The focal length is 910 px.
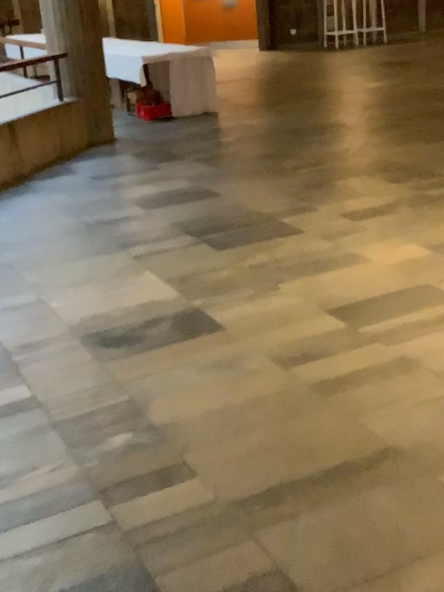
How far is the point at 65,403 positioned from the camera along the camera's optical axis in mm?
3542

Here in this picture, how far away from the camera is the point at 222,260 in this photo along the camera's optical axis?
197 inches

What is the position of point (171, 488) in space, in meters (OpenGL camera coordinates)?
(-0.16, -0.60, -2.91)

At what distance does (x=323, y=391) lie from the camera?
11.3 feet

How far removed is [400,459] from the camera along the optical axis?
293 centimetres

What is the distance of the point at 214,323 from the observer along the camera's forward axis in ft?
13.7

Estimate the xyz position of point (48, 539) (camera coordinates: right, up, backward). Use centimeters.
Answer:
(-50, -70, -271)

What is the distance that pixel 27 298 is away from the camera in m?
4.74

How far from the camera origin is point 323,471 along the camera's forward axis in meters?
2.91

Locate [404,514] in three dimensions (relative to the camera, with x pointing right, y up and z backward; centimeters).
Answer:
(53, -63, -264)

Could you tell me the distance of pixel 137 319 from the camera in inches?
170

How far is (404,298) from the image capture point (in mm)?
4267
